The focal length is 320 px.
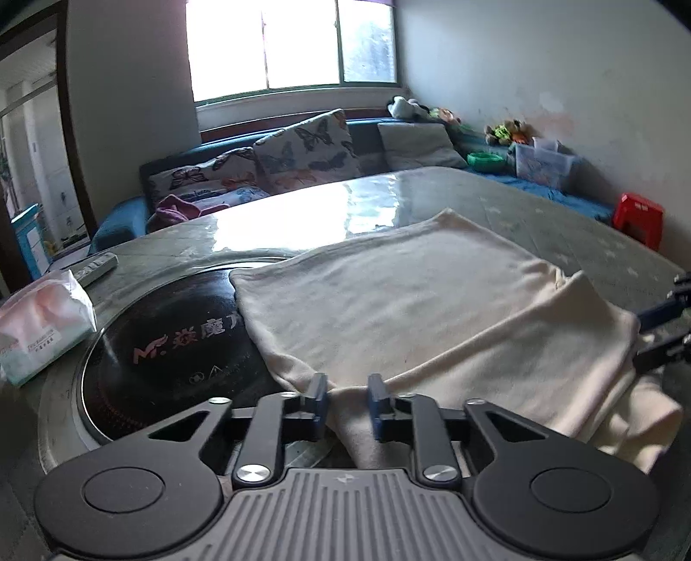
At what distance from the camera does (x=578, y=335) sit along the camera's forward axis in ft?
0.623

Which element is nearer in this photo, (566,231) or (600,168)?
(566,231)

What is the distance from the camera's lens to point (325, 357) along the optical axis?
219mm

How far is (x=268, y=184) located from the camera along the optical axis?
5.639 feet

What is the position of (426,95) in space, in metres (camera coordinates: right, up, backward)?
(0.771, 2.005, -2.541)

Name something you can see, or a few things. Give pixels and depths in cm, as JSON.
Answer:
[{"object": "cream garment", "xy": [415, 311], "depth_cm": 25.1}]

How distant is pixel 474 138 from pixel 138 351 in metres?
2.619

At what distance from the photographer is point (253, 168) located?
1665 mm

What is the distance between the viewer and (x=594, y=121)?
1.361 m

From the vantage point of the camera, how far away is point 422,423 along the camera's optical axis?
0.290 ft

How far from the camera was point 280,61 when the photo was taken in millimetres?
2158

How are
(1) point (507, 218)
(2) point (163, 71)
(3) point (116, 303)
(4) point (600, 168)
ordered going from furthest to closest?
(4) point (600, 168), (2) point (163, 71), (1) point (507, 218), (3) point (116, 303)

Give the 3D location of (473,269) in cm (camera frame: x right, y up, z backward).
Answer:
(12.6, 3.5, -30.0)

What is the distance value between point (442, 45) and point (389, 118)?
3.405 ft

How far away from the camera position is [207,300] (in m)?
0.297

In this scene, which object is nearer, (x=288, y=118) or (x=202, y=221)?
(x=202, y=221)

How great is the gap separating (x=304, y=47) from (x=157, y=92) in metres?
1.530

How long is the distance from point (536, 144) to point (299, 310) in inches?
85.95
